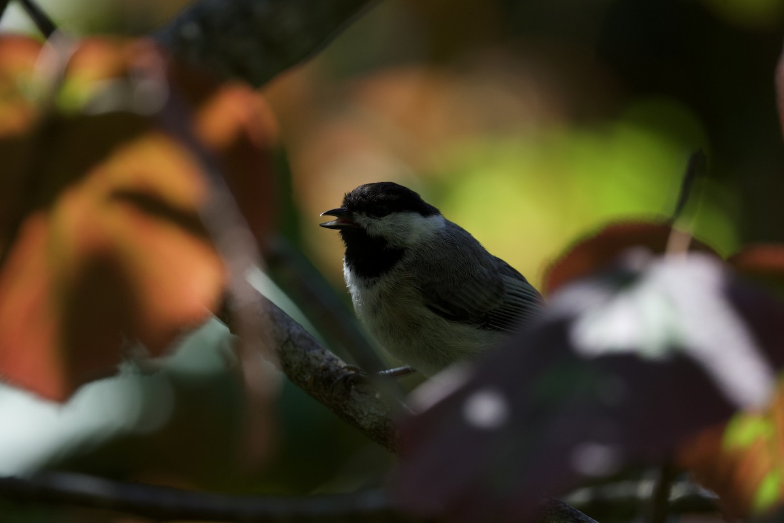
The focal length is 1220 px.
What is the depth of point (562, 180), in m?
0.310
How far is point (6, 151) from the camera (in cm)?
19.3
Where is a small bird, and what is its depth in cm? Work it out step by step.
Pixel: (426, 279)
Edge pixels: (340, 207), (499, 342)
Size in pixels = √((499 - 340)² + (342 - 207)²) = 209 px
Real size ≈ 5.7 cm
Depth = focal length · real size / size in pixels = 1220 · 5.7 / 209 = 33.3 cm
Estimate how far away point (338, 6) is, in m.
0.287
